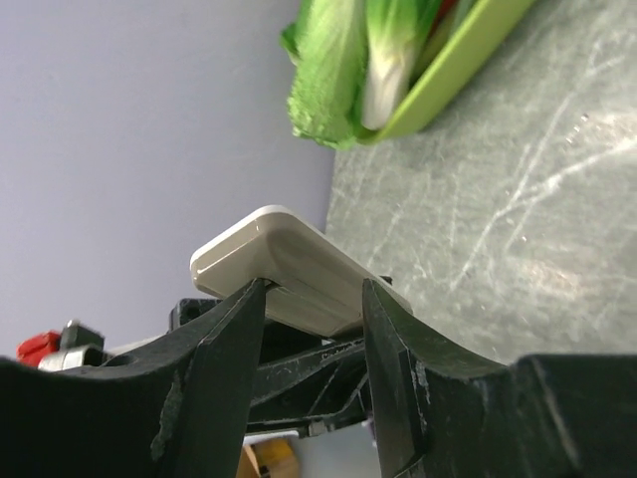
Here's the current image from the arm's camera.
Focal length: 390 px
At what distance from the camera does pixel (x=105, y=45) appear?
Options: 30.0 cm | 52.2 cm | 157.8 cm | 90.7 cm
52.2 cm
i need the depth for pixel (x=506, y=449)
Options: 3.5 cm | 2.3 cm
3.5 cm
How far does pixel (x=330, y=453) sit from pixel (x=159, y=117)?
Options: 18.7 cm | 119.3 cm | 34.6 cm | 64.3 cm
64.3 cm
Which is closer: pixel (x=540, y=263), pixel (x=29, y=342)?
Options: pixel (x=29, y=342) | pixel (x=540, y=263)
pixel (x=29, y=342)
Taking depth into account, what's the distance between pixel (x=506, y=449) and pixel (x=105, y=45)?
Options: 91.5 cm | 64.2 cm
64.2 cm
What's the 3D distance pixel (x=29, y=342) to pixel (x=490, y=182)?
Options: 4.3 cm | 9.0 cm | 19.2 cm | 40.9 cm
40.9 cm
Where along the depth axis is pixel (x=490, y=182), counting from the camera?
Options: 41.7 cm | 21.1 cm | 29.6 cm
41.7 cm
